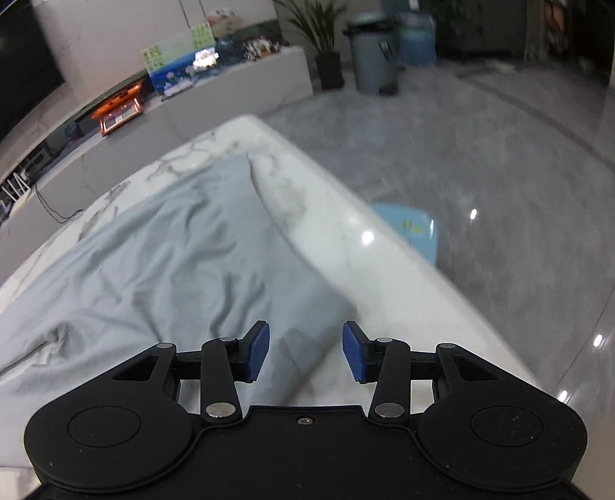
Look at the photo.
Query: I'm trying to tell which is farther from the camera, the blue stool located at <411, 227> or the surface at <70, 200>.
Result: surface at <70, 200>
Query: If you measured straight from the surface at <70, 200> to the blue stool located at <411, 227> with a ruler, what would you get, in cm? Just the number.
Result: 163.2
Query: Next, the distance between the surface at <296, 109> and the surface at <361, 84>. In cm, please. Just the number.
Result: 40.4
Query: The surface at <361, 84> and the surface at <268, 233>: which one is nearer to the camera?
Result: surface at <268, 233>
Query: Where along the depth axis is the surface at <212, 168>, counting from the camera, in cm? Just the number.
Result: 38.0
